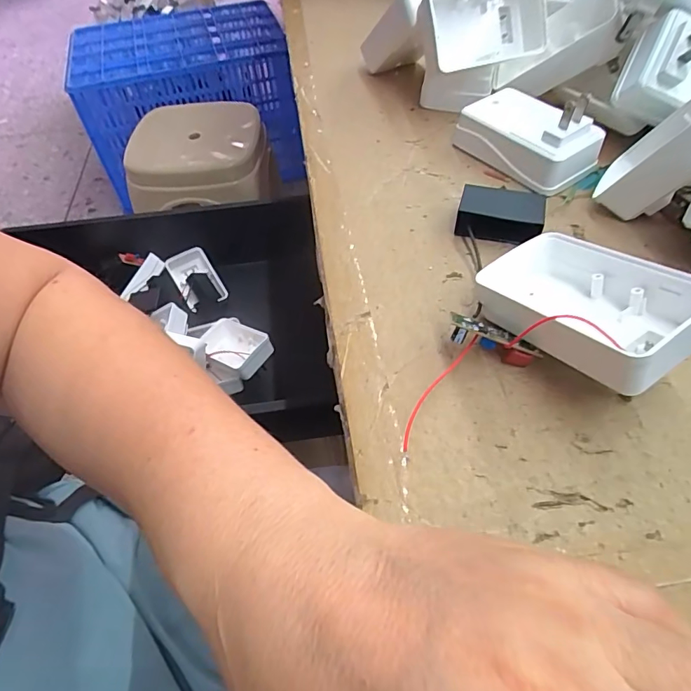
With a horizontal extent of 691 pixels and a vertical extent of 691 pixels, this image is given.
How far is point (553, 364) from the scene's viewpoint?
0.729 ft

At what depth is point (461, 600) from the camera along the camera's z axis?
0.10m

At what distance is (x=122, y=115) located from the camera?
1488 millimetres

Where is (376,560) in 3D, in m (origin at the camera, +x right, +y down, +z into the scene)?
(0.008, 0.053, 0.116)

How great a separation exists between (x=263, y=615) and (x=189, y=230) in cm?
65.9

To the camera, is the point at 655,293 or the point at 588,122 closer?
the point at 655,293

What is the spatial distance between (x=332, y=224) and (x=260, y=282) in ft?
1.58

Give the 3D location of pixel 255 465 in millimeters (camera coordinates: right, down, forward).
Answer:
(-28, 37, 145)

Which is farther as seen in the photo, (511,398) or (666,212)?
(666,212)

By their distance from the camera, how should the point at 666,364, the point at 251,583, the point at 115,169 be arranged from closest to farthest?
the point at 251,583, the point at 666,364, the point at 115,169

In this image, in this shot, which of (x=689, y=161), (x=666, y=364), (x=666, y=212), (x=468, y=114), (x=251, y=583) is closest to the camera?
(x=251, y=583)

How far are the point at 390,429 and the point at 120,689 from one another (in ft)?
0.72

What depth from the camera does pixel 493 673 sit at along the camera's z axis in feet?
0.28

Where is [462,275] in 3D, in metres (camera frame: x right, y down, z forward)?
(0.065, -0.039, 0.262)

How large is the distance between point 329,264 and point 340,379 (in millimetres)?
79

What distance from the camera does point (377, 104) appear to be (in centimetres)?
38.9

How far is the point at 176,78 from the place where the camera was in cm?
144.6

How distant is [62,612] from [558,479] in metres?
0.27

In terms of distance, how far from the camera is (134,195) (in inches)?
38.53

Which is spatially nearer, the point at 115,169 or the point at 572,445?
the point at 572,445

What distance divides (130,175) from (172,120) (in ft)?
0.65

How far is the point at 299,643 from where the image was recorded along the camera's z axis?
0.338 ft

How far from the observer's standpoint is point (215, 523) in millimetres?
130
